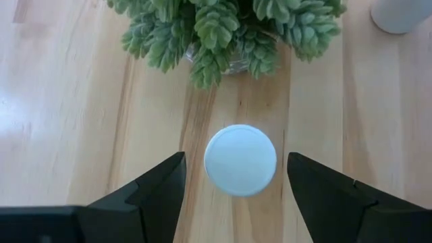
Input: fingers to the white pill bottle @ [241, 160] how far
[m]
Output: 0.002 m
